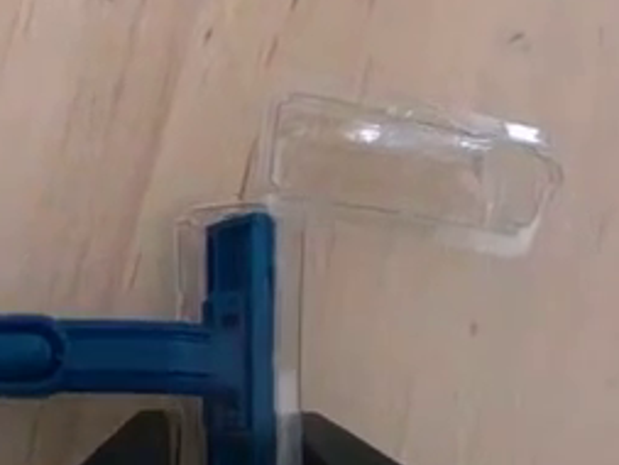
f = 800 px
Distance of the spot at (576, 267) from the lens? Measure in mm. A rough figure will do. 131
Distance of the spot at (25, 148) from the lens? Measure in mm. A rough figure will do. 105
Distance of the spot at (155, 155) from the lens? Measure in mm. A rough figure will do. 111
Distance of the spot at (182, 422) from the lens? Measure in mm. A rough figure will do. 101
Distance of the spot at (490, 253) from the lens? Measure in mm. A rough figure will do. 126
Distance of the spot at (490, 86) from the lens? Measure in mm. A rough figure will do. 133
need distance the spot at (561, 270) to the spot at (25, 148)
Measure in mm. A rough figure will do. 83
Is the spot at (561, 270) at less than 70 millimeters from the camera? No
